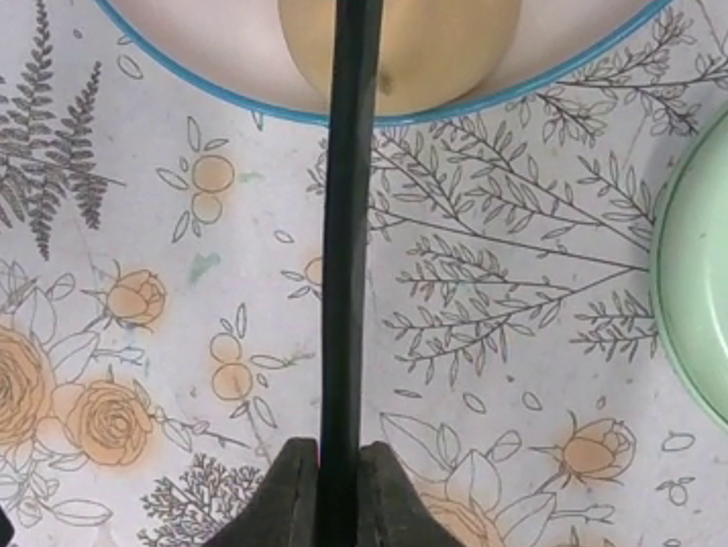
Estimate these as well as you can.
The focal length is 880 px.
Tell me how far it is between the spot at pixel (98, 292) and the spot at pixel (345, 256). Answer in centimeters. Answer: About 17.2 centimeters.
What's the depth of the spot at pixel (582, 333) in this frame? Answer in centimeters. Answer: About 23.9 centimeters.
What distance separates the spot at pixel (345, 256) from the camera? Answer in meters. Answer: About 0.116 meters.
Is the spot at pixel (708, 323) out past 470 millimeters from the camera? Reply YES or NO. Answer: NO.
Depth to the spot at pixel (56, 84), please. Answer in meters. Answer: About 0.272 meters.
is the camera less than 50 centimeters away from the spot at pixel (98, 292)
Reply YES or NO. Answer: YES.
